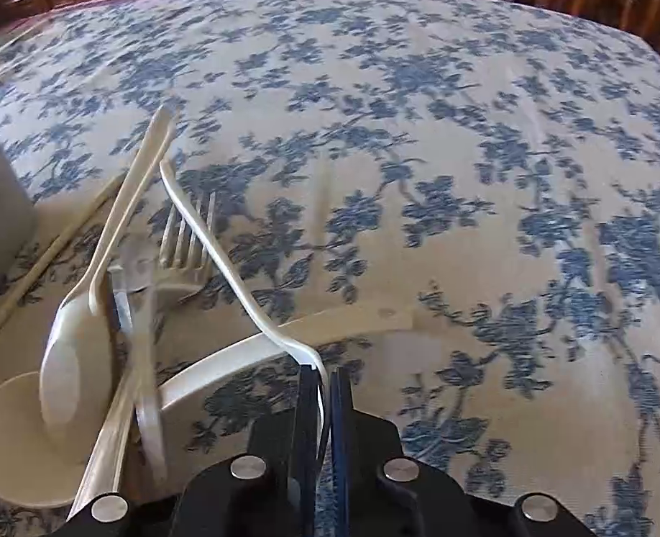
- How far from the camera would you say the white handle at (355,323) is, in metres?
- 0.154 meters
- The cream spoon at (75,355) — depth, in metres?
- 0.130 meters
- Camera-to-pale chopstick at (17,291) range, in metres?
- 0.185 meters
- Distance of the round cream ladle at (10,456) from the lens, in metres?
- 0.112 meters
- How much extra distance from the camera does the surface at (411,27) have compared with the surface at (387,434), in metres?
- 0.299 meters
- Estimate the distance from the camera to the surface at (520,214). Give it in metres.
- 0.213 meters
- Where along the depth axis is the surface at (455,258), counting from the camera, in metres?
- 0.194 meters
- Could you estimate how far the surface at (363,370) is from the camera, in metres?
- 0.160 meters
